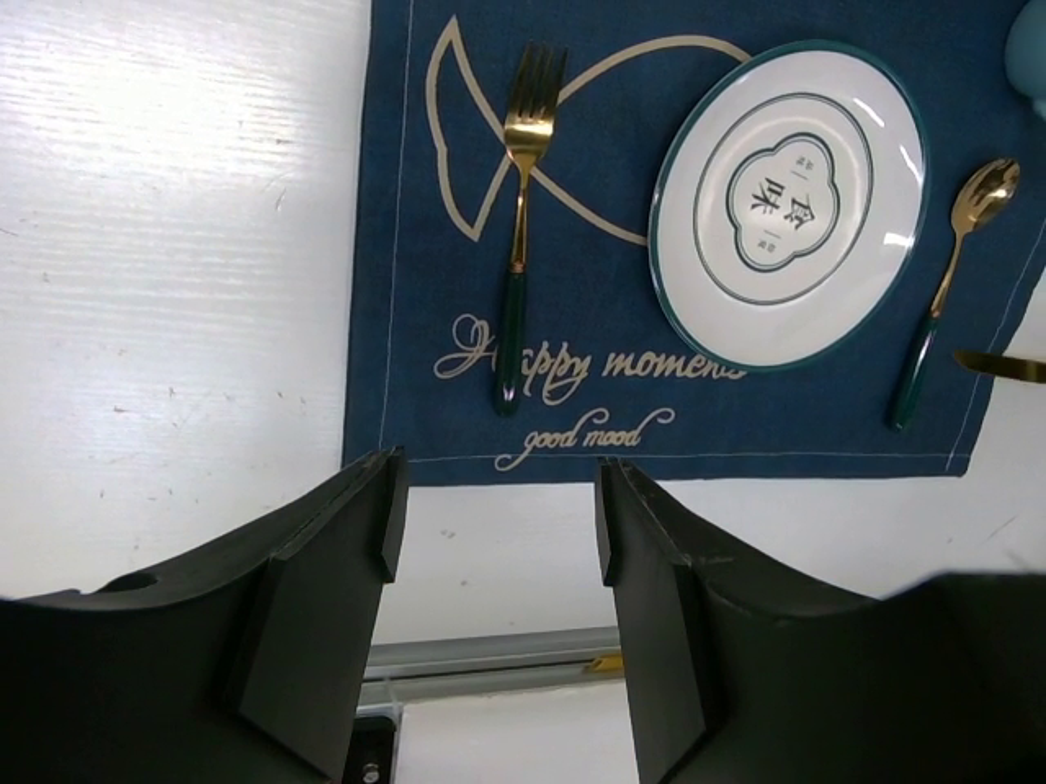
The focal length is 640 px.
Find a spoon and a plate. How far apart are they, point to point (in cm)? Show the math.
Spoon: pixel (989, 188), depth ≈ 39.4 cm
Plate: pixel (790, 196), depth ≈ 36.6 cm
Difference in the image plane ≈ 13.7 cm
Depth difference = 39.4 − 36.6 = 2.8 cm
Distance = √(difference in the image plane² + depth difference²) = √(13.7² + 2.8²) = 14.0 cm
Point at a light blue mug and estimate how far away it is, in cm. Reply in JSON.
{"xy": [1022, 64], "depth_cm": 36.8}
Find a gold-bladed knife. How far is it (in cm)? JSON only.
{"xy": [974, 360], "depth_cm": 45.8}
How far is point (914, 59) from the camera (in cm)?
35.7
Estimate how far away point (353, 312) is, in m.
0.33
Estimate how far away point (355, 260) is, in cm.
31.9
